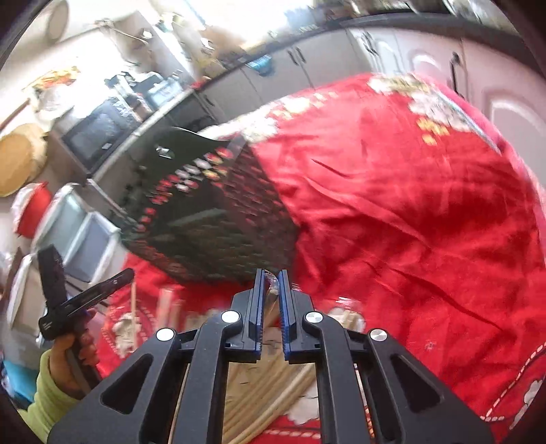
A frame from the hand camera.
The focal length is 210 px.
What's the distance between the spot at (284, 303) and the spot at (267, 379)?
[a] 106 mm
[b] 75 mm
Answer: [a]
Could you estimate how far the spot at (282, 68) is from the camera?
[a] 1183 mm
[b] 769 mm
[c] 1820 mm
[d] 499 mm
Answer: [a]
Given 40 mm, is the spot at (284, 303) nearer the camera than that?
[a] No
[b] Yes
Answer: [a]
how far away is the spot at (282, 232) from the camera in this shot
[a] 79 mm
[b] 121 mm
[c] 52 mm
[d] 186 mm
Answer: [d]
